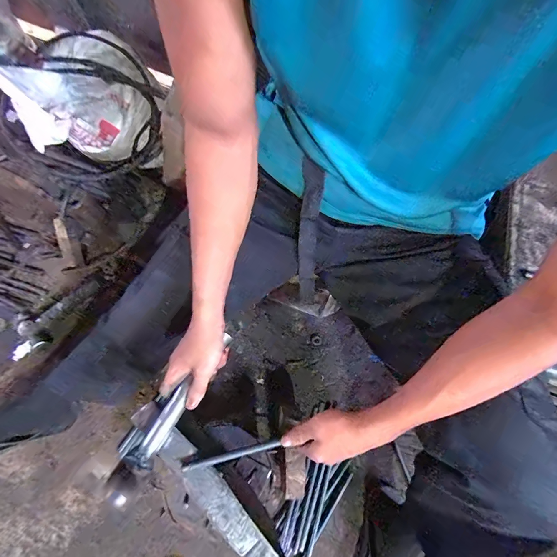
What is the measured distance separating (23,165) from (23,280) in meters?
0.30

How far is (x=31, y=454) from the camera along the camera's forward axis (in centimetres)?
77.4

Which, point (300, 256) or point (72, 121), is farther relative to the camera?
point (72, 121)

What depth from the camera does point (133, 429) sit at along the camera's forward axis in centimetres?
78.5

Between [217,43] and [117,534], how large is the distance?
960 mm

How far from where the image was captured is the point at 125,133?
89.8cm

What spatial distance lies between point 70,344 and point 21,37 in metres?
0.98

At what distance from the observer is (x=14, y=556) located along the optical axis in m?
0.71

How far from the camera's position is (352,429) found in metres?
0.39

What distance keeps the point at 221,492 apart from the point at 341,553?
475 mm

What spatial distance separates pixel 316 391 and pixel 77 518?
0.63m

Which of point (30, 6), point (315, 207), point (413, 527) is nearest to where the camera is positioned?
point (315, 207)

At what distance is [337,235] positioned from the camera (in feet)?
1.38

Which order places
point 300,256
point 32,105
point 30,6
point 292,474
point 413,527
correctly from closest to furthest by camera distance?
point 300,256 < point 292,474 < point 413,527 < point 32,105 < point 30,6

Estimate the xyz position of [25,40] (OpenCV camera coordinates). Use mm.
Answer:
(-793, -747, 1073)

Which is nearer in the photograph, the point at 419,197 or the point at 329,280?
the point at 419,197

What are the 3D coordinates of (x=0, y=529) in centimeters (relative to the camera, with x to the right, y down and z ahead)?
(-63.6, 58.0, 73.1)

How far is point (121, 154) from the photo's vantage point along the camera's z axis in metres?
0.93

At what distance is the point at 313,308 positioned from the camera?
2.896 feet

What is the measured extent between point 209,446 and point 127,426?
216mm

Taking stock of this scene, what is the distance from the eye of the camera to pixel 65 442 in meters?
0.77

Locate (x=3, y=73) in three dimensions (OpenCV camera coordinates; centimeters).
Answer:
(-58.3, -43.3, 72.3)
